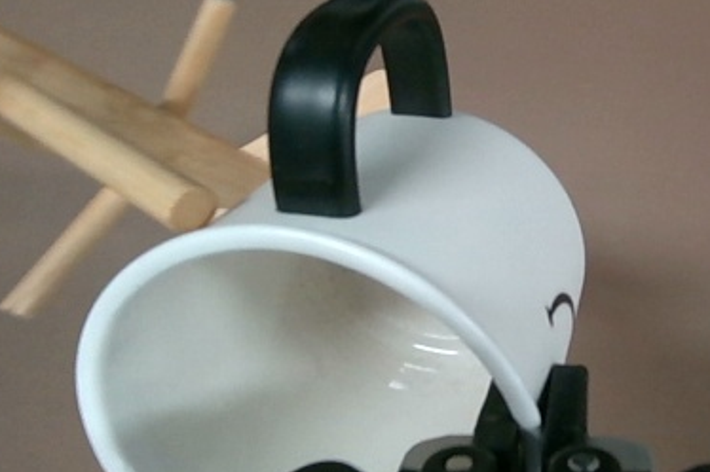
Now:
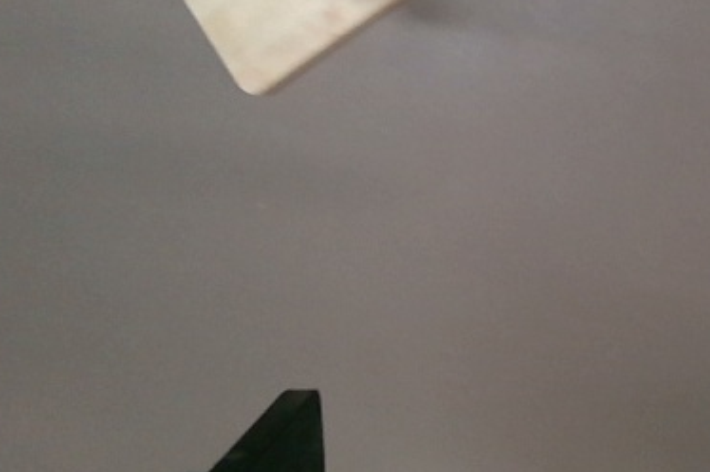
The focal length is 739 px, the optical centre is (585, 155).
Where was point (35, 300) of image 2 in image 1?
out of view
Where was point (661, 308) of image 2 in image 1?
out of view
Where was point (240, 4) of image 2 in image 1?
hidden
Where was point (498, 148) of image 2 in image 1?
hidden
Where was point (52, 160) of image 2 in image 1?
out of view
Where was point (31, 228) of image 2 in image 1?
out of view
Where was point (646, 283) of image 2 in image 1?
out of view
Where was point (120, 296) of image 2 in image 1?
out of view
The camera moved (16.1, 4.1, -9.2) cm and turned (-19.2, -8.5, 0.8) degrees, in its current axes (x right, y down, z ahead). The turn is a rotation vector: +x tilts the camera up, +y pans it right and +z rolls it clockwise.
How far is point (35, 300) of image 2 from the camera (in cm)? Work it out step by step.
Same point in image 1: out of view, so can't triangulate
Depth by eye ≈ 64.3 cm
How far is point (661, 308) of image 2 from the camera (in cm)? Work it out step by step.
Same point in image 1: out of view, so can't triangulate
Depth by eye ≈ 56.7 cm
